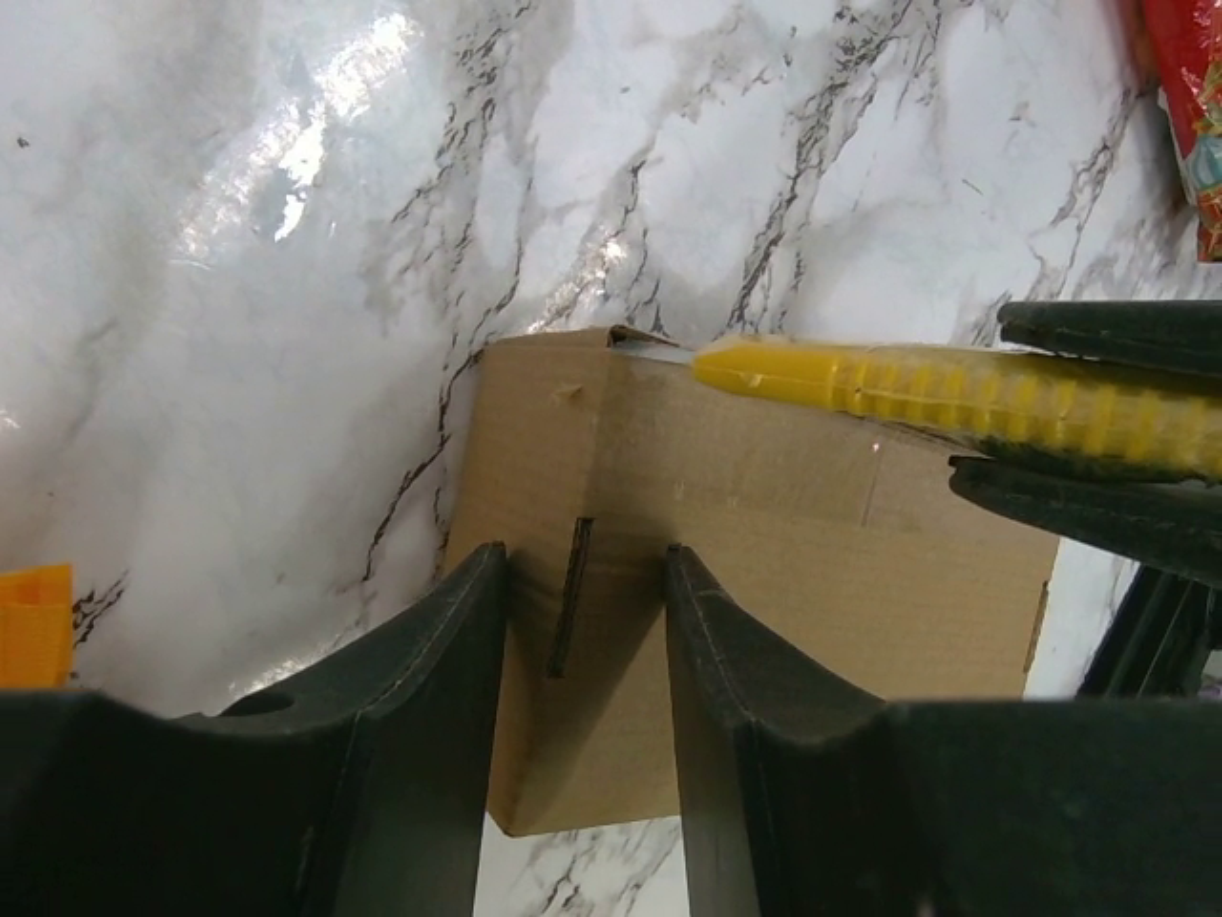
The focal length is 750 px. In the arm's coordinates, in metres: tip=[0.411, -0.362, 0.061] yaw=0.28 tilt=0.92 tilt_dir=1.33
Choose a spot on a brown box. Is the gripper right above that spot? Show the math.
Brown box: at (604, 459)
Going straight down, the gripper lands at: (584, 561)
Offset right in the picture ~ -0.004 m
Offset up in the picture ~ 0.022 m
Picture right, in the arm's axes = (cos(yaw), sin(yaw)) = (cos(0.28), sin(0.28)) = (0.961, 0.276)
Picture up, in the arm's axes = (-sin(yaw), cos(yaw)) = (-0.276, 0.961)
Move = offset right * picture right + offset up * picture up = -0.004 * (0.961, 0.276) + 0.022 * (-0.276, 0.961) = (-0.010, 0.020) m
New position = tip + move = (0.411, -0.362) + (-0.010, 0.020) = (0.401, -0.342) m
Distance to move = sqrt((-0.010)**2 + 0.020**2) = 0.022 m
Lined up (within 0.02 m)? 0.022 >= 0.02, so no
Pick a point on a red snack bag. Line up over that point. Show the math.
Red snack bag: at (1180, 67)
Going straight down, the gripper lands at: (584, 561)
Offset right in the picture ~ 0.298 m
Offset up in the picture ~ 0.165 m
Picture right, in the arm's axes = (cos(yaw), sin(yaw)) = (cos(0.28), sin(0.28)) = (0.961, 0.276)
Picture up, in the arm's axes = (-sin(yaw), cos(yaw)) = (-0.276, 0.961)
Move = offset right * picture right + offset up * picture up = 0.298 * (0.961, 0.276) + 0.165 * (-0.276, 0.961) = (0.241, 0.241) m
New position = tip + move = (0.411, -0.362) + (0.241, 0.241) = (0.652, -0.121) m
Distance to move = sqrt(0.241**2 + 0.241**2) = 0.341 m
Lined up before moving (within 0.02 m)? 0.341 >= 0.02, so no
